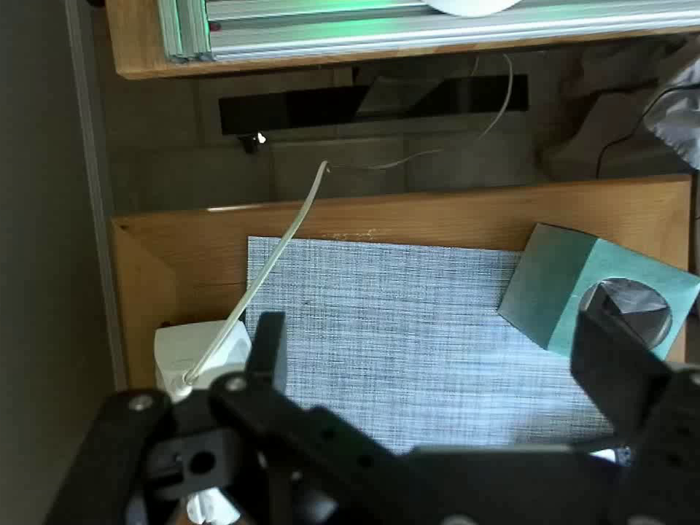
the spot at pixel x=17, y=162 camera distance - 84 centimetres
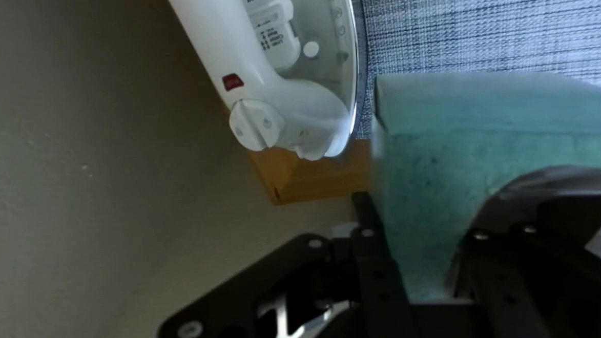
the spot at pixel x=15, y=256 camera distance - 44 centimetres
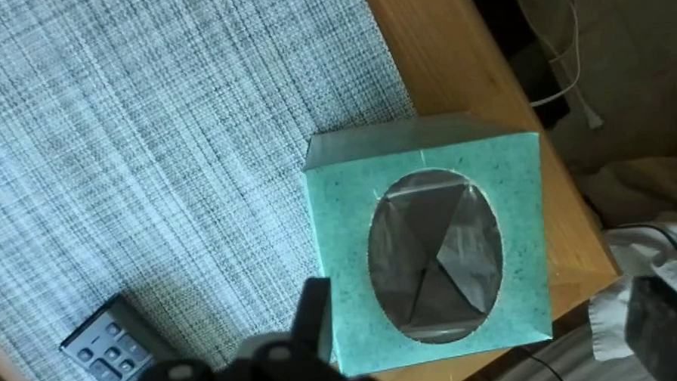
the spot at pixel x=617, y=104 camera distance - 102 centimetres
